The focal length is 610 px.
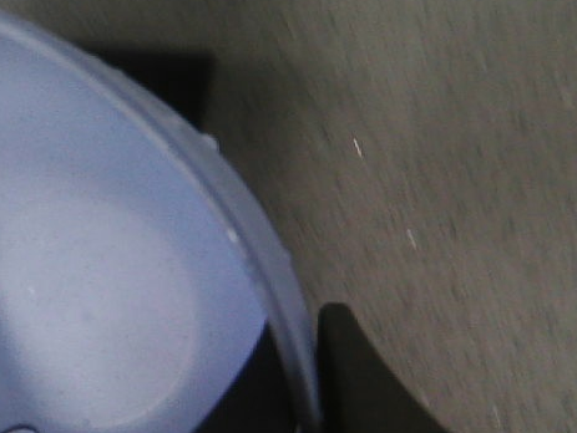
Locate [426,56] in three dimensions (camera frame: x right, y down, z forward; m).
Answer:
(0.081, -0.093, 0.350)

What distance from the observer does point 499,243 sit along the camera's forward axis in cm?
32.5

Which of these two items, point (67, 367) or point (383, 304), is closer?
point (67, 367)

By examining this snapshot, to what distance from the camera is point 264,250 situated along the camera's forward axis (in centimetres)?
10.6

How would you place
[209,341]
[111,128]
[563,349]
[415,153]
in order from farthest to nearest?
[415,153] → [563,349] → [209,341] → [111,128]

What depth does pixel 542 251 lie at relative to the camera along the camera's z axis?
32.1 centimetres

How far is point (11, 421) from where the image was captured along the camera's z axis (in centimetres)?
15.3

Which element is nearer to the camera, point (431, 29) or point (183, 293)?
point (183, 293)

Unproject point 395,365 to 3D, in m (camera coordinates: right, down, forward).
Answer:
(0.056, 0.077, 0.321)

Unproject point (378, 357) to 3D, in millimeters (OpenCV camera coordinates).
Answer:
(14, 21, 94)

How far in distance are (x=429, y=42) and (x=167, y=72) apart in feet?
0.513

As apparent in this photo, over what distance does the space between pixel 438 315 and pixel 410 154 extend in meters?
0.089

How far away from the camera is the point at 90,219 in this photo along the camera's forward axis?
5.40 inches

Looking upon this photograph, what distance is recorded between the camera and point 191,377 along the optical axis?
5.68 inches

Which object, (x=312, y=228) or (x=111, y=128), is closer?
(x=111, y=128)

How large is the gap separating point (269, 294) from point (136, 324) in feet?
0.177

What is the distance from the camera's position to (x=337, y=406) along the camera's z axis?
0.273 ft

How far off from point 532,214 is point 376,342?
0.108 meters

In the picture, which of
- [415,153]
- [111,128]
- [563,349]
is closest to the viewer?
[111,128]

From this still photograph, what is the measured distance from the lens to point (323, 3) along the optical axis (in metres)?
0.365

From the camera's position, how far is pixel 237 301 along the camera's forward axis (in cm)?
13.3

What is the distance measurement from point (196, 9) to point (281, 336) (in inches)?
12.48

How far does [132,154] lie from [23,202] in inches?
1.30
